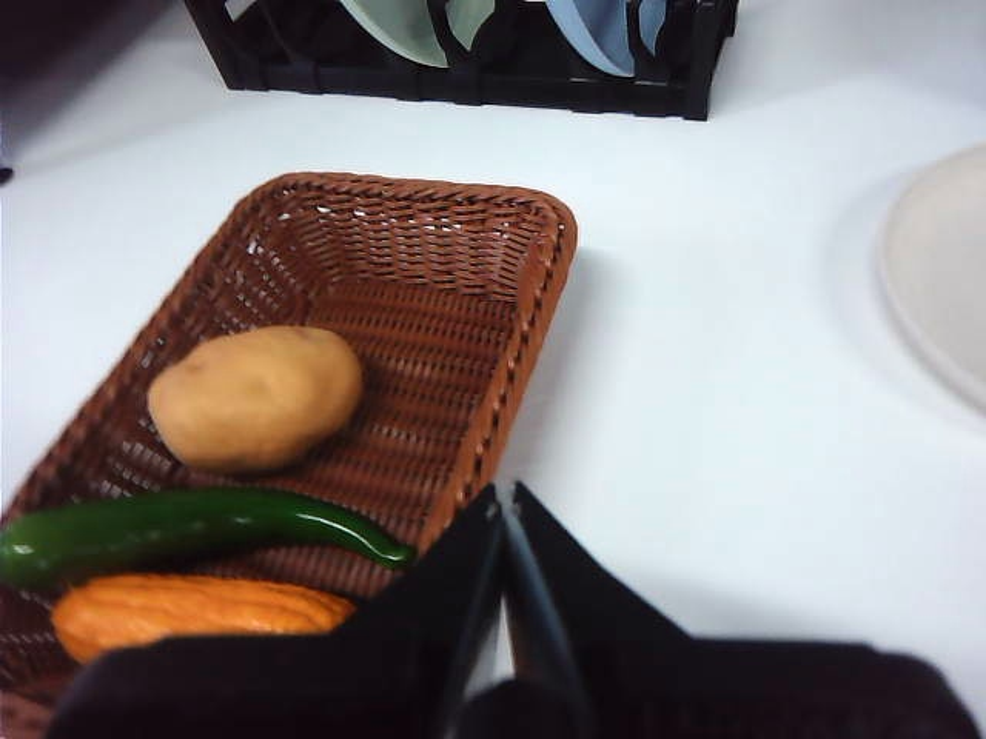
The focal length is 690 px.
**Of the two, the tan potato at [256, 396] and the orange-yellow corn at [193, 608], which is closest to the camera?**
The orange-yellow corn.

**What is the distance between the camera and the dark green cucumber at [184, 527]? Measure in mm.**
Depth: 284 millimetres.

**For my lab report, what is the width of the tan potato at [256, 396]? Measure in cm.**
My estimate is 6.2 centimetres.

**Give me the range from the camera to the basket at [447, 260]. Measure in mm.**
That's 388 millimetres.

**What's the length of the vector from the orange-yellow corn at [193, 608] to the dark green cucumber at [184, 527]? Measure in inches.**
My estimate is 1.7 inches.

